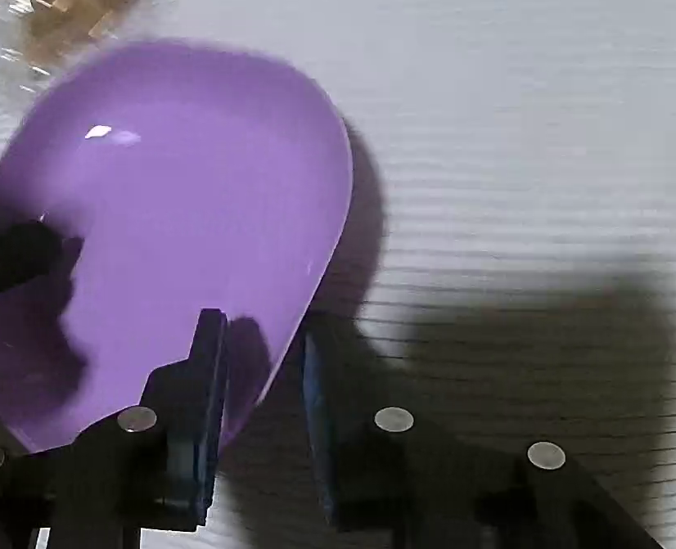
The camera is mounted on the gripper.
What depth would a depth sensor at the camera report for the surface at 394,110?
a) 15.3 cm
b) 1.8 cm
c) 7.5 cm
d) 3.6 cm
a) 15.3 cm

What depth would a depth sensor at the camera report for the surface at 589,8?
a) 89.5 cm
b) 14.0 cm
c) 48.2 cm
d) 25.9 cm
b) 14.0 cm

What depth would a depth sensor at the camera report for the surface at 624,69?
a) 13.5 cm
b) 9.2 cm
a) 13.5 cm

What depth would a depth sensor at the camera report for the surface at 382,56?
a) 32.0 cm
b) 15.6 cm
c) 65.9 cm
b) 15.6 cm

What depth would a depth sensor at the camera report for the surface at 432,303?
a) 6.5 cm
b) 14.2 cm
b) 14.2 cm

